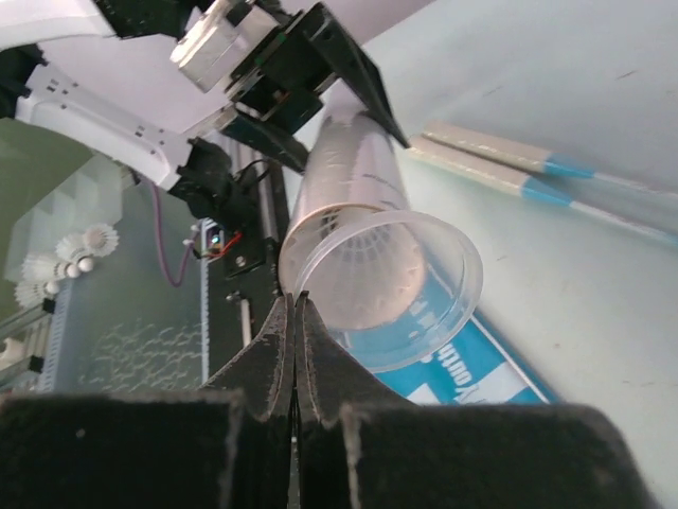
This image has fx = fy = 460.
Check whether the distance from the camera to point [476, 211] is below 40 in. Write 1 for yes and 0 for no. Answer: 1
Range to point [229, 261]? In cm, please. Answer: 67.2 cm or so.
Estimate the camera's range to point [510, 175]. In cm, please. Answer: Around 51.0 cm.
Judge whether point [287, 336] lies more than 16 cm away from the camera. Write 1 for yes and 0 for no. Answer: 0
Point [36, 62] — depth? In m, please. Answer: It's roughly 0.481 m from the lens.
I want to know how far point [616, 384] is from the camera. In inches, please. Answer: Somewhere near 15.6 in.
